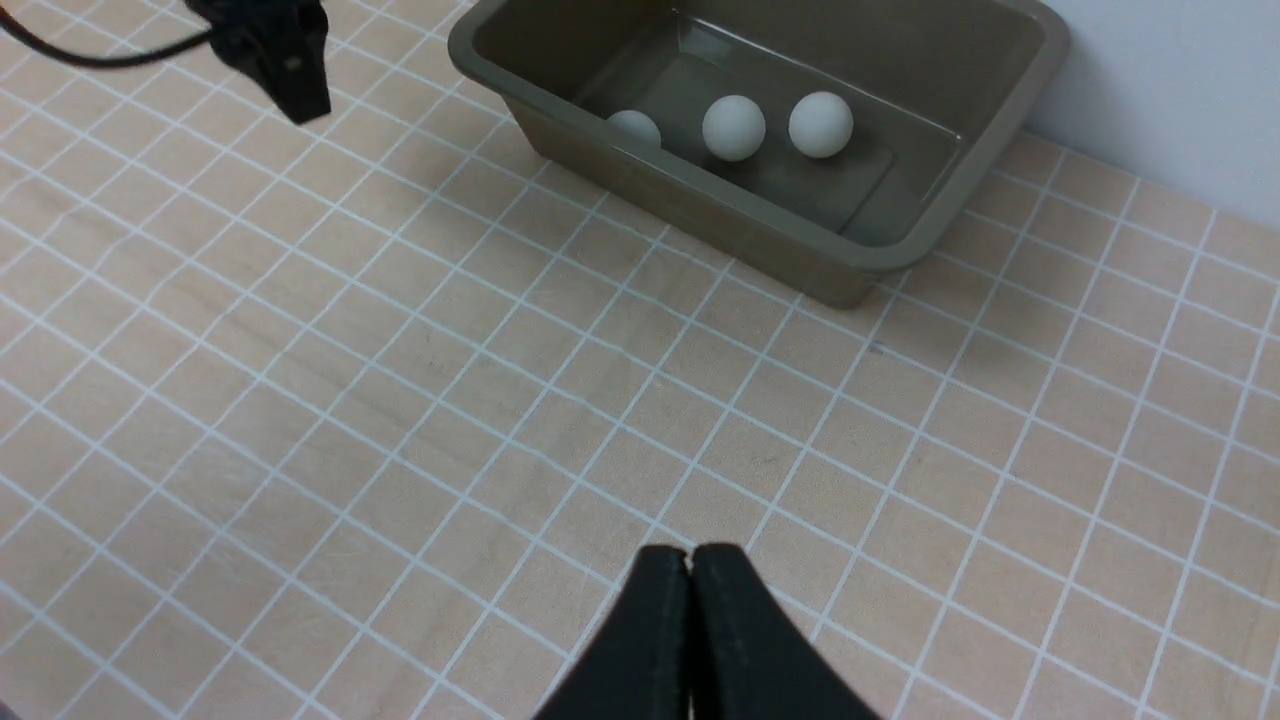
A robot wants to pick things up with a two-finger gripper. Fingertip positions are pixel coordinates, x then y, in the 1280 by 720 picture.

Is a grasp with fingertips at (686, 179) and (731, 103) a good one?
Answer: Yes

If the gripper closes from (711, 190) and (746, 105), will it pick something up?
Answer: Yes

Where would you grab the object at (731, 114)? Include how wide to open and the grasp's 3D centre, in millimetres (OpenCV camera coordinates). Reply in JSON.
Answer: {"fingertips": [[700, 171], [774, 137]], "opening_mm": 56, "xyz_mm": [50, -142, 581]}

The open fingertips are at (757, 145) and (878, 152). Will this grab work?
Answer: No

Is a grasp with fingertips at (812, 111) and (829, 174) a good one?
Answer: Yes

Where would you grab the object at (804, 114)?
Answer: [[774, 174], [860, 114]]

